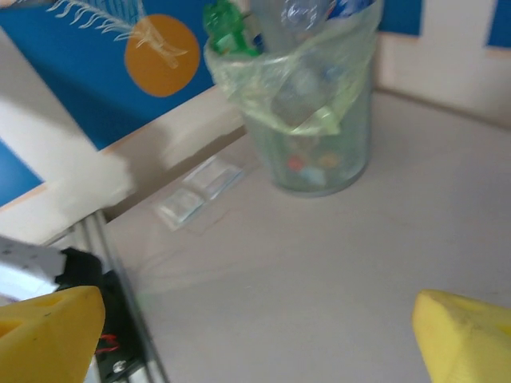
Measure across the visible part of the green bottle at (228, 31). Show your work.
True size ~ 5.5 cm
Edge pixels: (210, 40), (243, 25)
Apparent size = sqrt((243 - 210)**2 + (40 - 25)**2) = 36 px
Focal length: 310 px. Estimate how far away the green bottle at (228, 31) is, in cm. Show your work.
Depth = focal length * true size / apparent size = 310 * 5.5 / 36 = 47.4 cm
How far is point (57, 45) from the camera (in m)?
0.554
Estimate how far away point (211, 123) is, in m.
0.805
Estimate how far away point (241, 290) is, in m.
0.491
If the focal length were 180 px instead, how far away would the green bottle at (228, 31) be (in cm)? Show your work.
Depth = focal length * true size / apparent size = 180 * 5.5 / 36 = 27.5 cm
